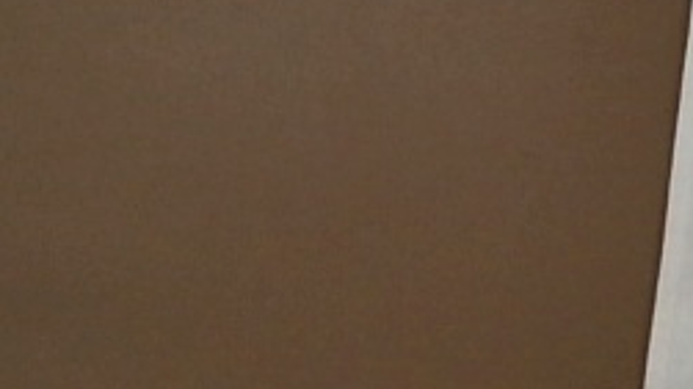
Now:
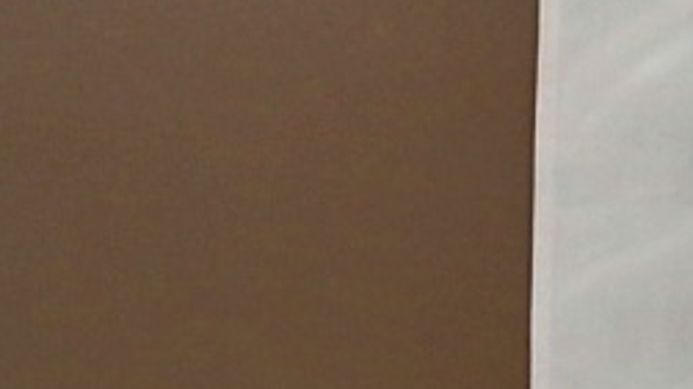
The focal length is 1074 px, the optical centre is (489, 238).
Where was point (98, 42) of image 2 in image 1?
[238, 221]
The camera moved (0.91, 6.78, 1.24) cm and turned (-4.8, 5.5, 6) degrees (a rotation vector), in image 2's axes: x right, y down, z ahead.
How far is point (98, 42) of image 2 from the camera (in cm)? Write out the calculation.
In image 1: (238, 221)
Lens distortion: small
Without the rotation = (238, 221) rotated by (4.8, -5.5, -6) degrees = (120, 162)
Disparity in y = 162 − 42 = 120 px
Pixels from centre = 162 − 238 = -76 px
Depth = (focal length × move down − pixels from centre × move ahead) / disparity = (1074 × 6.78 − (-76) × 1.24) / 120 = (7281.72 − (-94.24)) / 120 = 7375.96 / 120 = 61.5 cm
